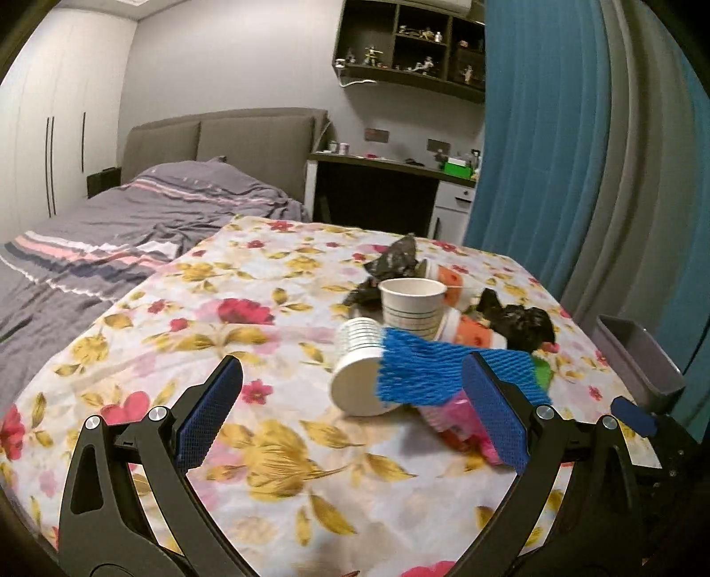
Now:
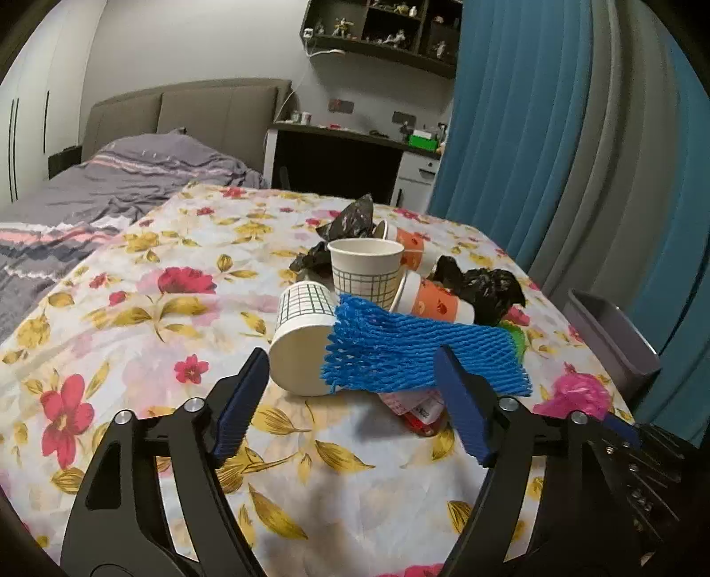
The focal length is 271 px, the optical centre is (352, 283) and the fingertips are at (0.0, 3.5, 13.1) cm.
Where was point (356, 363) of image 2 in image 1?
[402, 383]
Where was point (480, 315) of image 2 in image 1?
[512, 345]
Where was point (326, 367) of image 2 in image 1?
[379, 386]
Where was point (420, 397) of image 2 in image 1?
[457, 417]
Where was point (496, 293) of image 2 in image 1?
[529, 328]
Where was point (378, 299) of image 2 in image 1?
[423, 333]
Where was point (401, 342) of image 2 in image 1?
[439, 365]
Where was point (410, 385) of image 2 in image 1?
[449, 398]
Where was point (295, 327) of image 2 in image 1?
[356, 359]
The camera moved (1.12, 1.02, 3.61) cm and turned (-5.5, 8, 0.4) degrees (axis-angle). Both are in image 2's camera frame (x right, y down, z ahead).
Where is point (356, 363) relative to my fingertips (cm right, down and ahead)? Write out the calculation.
In image 1: (402, 383)
Lens distortion: too large to triangulate
Depth by eye: about 15.5 cm
Right of the camera = (x - centre x) * depth / focal length = (356 - 352) * 15.5 / 271 = 0.2 cm
Down from the camera = (y - centre y) * depth / focal length = (363 - 283) * 15.5 / 271 = 4.6 cm
Offset = (right, down, depth) - fingertips = (0.2, 4.6, 15.5) - (0.0, 3.5, 13.1) = (0.2, 1.1, 2.4) cm
Between the fingers? no
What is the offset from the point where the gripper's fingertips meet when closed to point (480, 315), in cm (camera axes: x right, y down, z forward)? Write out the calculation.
In image 1: (512, 345)
Lens distortion: too large to triangulate
Depth by eye: about 24.9 cm
Right of the camera: about 12.9 cm
Down from the camera: about 3.2 cm
Offset = (right, down, depth) - fingertips = (12.9, 3.2, 24.9) - (0.0, 3.5, 13.1) = (12.9, -0.3, 11.8) cm
Between the fingers? no
